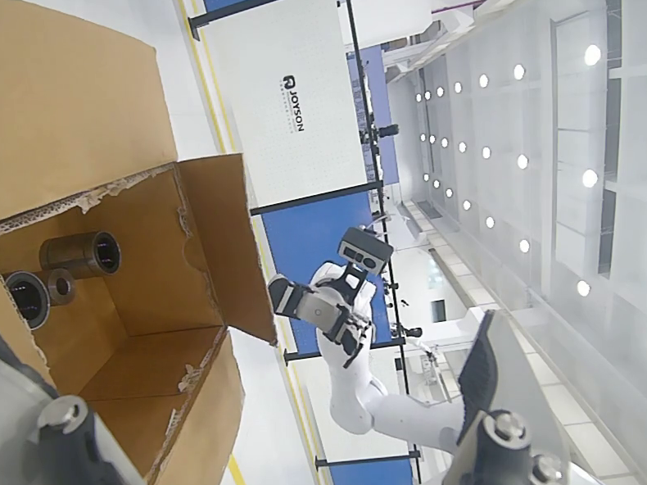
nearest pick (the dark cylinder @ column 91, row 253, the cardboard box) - the cardboard box
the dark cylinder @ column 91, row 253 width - 5 centimeters
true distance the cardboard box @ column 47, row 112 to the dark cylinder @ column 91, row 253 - 20 centimeters
